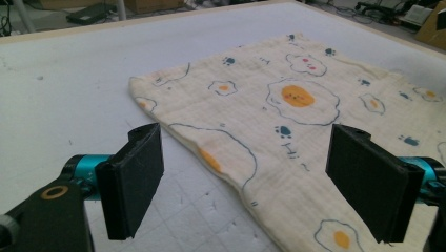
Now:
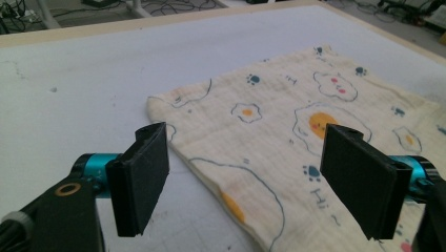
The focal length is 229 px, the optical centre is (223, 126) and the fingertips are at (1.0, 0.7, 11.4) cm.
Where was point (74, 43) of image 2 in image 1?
[59, 41]
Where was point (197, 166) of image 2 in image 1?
[176, 130]
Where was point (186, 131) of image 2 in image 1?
[166, 104]
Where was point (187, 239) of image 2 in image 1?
[168, 189]
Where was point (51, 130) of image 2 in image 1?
[38, 110]
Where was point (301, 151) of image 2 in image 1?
[274, 116]
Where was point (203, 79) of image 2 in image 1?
[182, 63]
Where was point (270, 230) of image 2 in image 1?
[244, 174]
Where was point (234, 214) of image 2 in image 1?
[211, 166]
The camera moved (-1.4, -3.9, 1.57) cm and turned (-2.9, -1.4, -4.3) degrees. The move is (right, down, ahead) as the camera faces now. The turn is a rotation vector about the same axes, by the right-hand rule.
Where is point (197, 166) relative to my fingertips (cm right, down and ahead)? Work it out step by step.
Same point in image 1: (176, 130)
Lens distortion: small
Without the rotation = (176, 130) rotated by (2.9, 1.4, 4.3) degrees = (182, 115)
Parallax in y = 115 - 166 = -51 px
Pixels from centre = 115 - 126 = -11 px
Depth = (focal length × move down - pixels from centre × move ahead) / parallax = (229 × (-3.9) - (-11) × 1.57) / (-51) = (-893.1 - (-17.27)) / (-51) = -875.83 / (-51) = 17.2 cm
Right of the camera = (x - centre x) × depth / focal length = (197 - 223) × 17.2 / 229 = -2.0 cm
Down from the camera = (y - centre y) × depth / focal length = (166 - 126) × 17.2 / 229 = 3.0 cm
Offset = (right, down, depth) - fingertips = (-2.0, 3.0, 17.2) - (1.0, 0.7, 11.4) = (-3.0, 2.3, 5.8) cm
Between the fingers? no
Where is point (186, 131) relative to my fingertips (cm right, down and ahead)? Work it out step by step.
Same point in image 1: (166, 104)
Lens distortion: small
Without the rotation = (166, 104) rotated by (2.9, 1.4, 4.3) degrees = (174, 88)
Parallax in y = 88 - 131 = -43 px
Pixels from centre = 88 - 126 = -38 px
Depth = (focal length × move down - pixels from centre × move ahead) / parallax = (229 × (-3.9) - (-38) × 1.57) / (-43) = (-893.1 - (-59.66)) / (-43) = -833.44 / (-43) = 19.4 cm
Right of the camera = (x - centre x) × depth / focal length = (186 - 223) × 19.4 / 229 = -3.1 cm
Down from the camera = (y - centre y) × depth / focal length = (131 - 126) × 19.4 / 229 = 0.4 cm
Offset = (right, down, depth) - fingertips = (-3.1, 0.4, 19.4) - (1.0, 0.7, 11.4) = (-4.1, -0.3, 8.0) cm
Between the fingers? no
